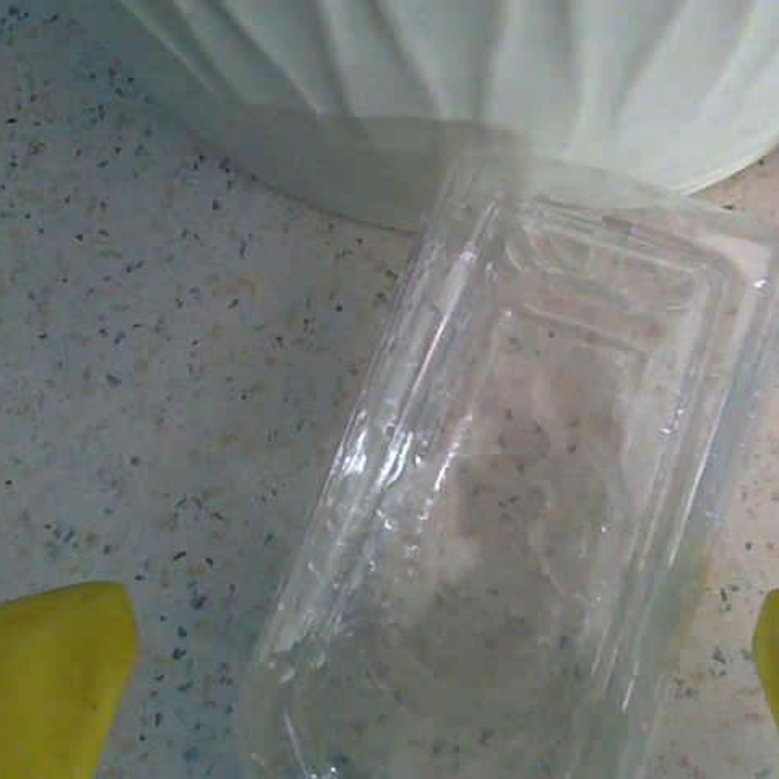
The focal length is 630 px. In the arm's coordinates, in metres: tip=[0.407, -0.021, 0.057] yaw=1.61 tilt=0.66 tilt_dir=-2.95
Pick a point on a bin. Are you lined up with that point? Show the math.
Bin: pixel (563, 81)
Spot straight below the gripper: (467, 584)
Gap right in the picture ~ 0.019 m
Gap up in the picture ~ 0.071 m
Picture right, in the arm's axes = (cos(yaw), sin(yaw)) = (cos(1.61), sin(1.61)) = (-0.039, 0.999)
Picture up, in the arm's axes = (-sin(yaw), cos(yaw)) = (-0.999, -0.039)
Move = gap right * picture right + gap up * picture up = 0.019 * (-0.039, 0.999) + 0.071 * (-0.999, -0.039) = (-0.072, 0.016) m
New position = tip + move = (0.407, -0.021) + (-0.072, 0.016) = (0.335, -0.005) m
Length of the move = sqrt((-0.072)**2 + 0.016**2) = 0.074 m
Lined up (within 0.02 m)? 0.074 >= 0.02, so no
